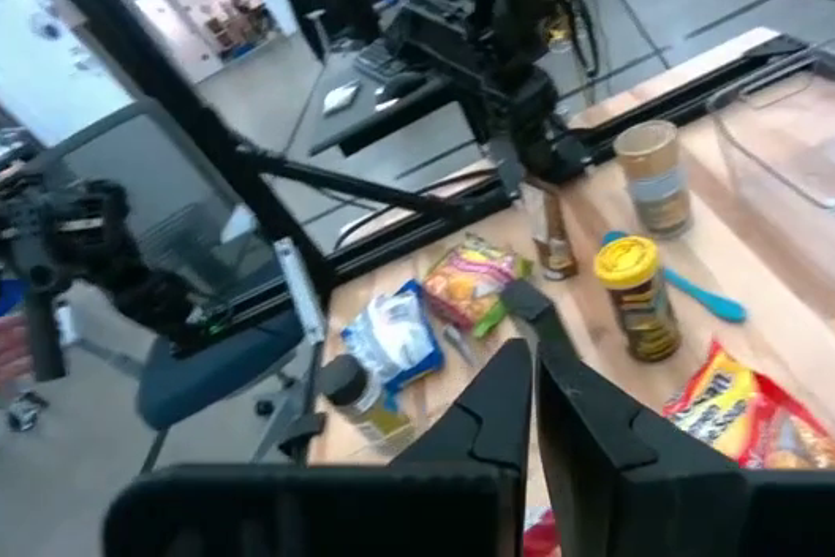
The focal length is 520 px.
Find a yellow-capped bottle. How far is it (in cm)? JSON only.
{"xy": [636, 295], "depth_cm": 40.0}
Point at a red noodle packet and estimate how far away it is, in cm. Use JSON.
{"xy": [755, 415], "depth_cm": 32.6}
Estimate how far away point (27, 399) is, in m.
2.700
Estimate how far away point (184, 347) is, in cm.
79.4
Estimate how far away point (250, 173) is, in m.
0.653
